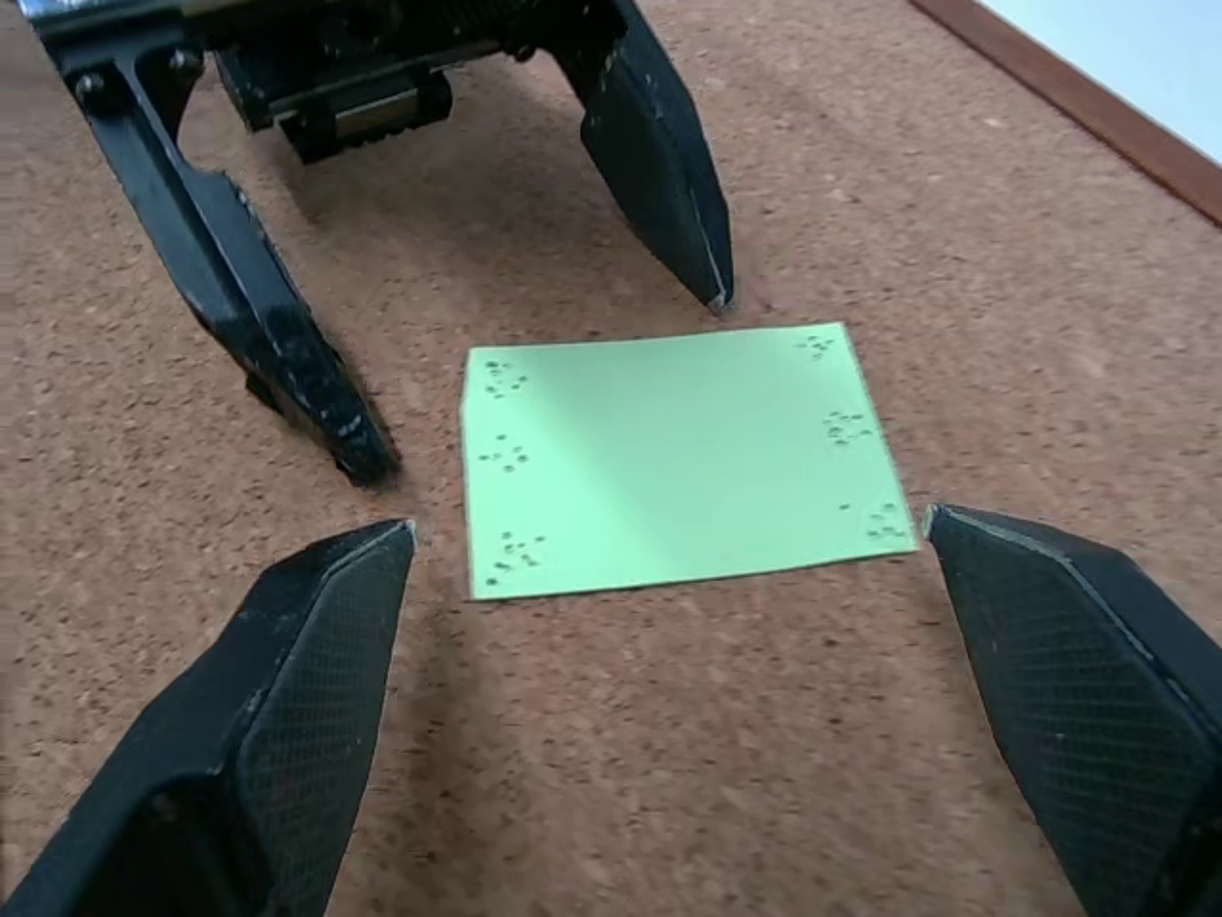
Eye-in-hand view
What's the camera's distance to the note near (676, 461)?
13.2 cm

